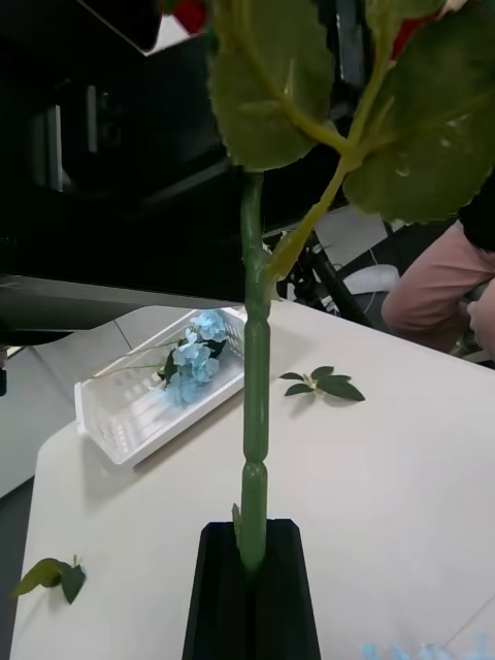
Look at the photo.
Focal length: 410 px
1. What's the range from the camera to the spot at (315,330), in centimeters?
86.4 cm.
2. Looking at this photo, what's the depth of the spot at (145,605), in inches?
19.2 in.
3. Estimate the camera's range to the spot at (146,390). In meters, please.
0.954 m.
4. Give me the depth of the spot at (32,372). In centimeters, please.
228.0 cm.
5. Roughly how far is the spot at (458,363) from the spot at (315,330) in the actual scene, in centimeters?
32.3 cm.
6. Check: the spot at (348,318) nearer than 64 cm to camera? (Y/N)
N.
